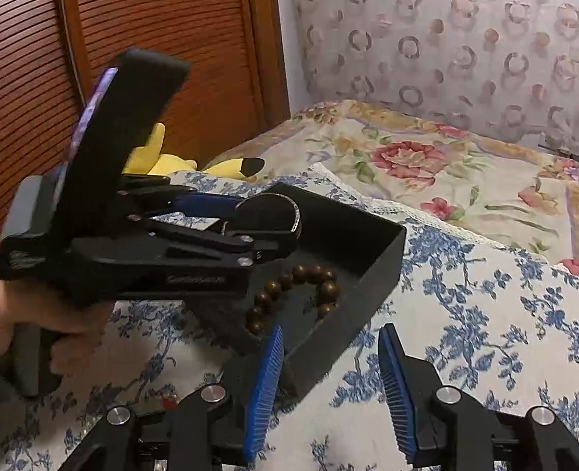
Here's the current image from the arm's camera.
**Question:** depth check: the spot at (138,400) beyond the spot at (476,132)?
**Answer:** no

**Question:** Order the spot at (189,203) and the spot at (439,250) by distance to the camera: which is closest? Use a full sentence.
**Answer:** Of the spot at (439,250) and the spot at (189,203), the one nearer the lens is the spot at (189,203).

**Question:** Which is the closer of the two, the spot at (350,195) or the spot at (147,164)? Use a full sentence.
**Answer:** Comparing the spot at (350,195) with the spot at (147,164), the nearer to the camera is the spot at (147,164).

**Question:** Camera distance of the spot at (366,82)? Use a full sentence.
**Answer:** The range from the camera to the spot at (366,82) is 74.7 in.

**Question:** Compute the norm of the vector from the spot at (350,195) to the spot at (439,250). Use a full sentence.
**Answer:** Taking depth into account, the spot at (350,195) and the spot at (439,250) are 20.6 in apart.

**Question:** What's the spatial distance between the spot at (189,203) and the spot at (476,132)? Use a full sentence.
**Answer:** The spot at (189,203) and the spot at (476,132) sit about 78.2 in from each other.

